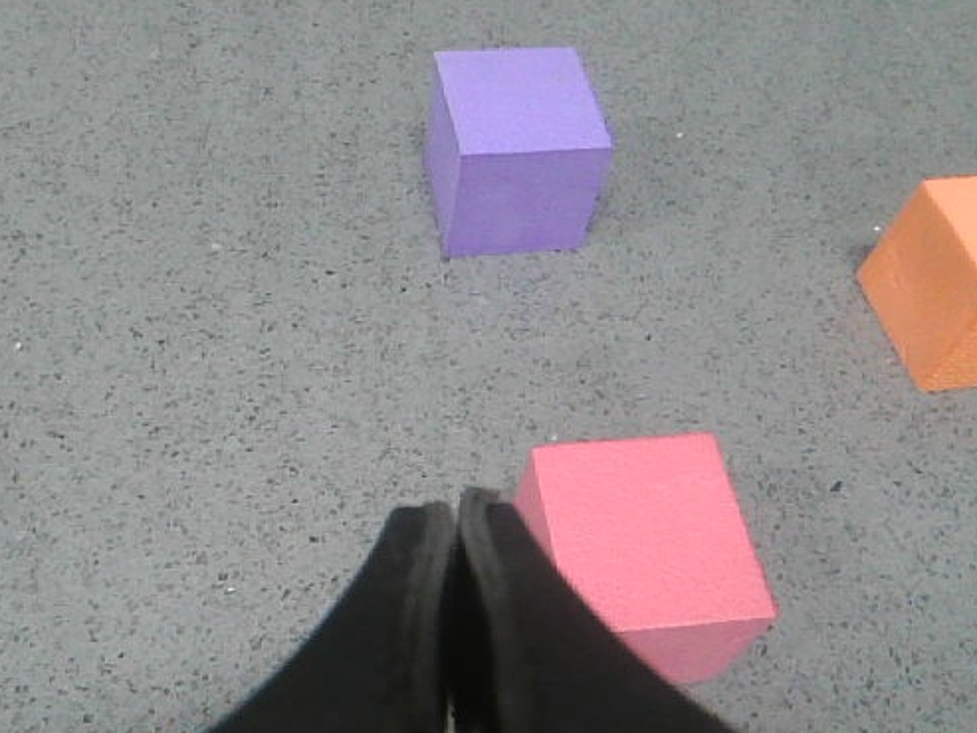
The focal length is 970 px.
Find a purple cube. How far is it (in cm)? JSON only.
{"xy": [518, 151], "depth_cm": 37.1}
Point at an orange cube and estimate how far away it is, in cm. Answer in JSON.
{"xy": [972, 284], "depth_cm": 36.2}
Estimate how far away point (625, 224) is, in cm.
43.8
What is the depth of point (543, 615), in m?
0.089
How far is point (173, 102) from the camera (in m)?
0.456
